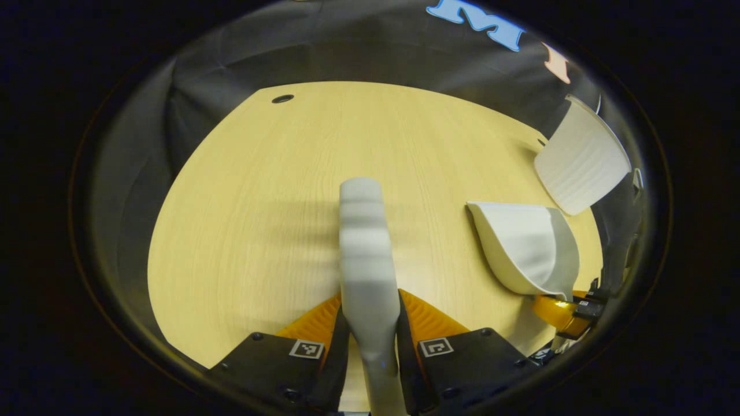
**Question:** Is the spot at <335, 171> at less than 40 cm from the camera?
(1) No
(2) Yes
**Answer:** (2)

**Question:** Compute the depth of the spot at <506, 303> in camera coordinates.
(1) 15.8 cm
(2) 23.5 cm
(3) 35.0 cm
**Answer:** (1)

**Question:** From the camera, how far is the desktop @ <277, 191>?
(1) 38.5 cm
(2) 21.4 cm
(3) 11.9 cm
(4) 6.6 cm
**Answer:** (2)

**Question:** Find the distance between the spot at <400, 313> and the desktop @ <277, 191>.
(1) 20.6 cm
(2) 40.6 cm
**Answer:** (1)

**Question:** Let me know the depth of the spot at <400, 313>.
(1) 2.5 cm
(2) 10.4 cm
(3) 1.2 cm
(4) 5.1 cm
**Answer:** (2)

**Question:** What's the z-distance of the spot at <249, 112> from the camera?
(1) 137.3 cm
(2) 66.6 cm
(3) 32.4 cm
**Answer:** (3)

**Question:** Determine whether the spot at <260, 299> is positioned at a distance of less than 6 cm from the camera.
(1) No
(2) Yes
**Answer:** (1)

**Question:** am i right that the spot at <351, 205> is further from camera than the spot at <397, 207>
(1) Yes
(2) No
**Answer:** (2)

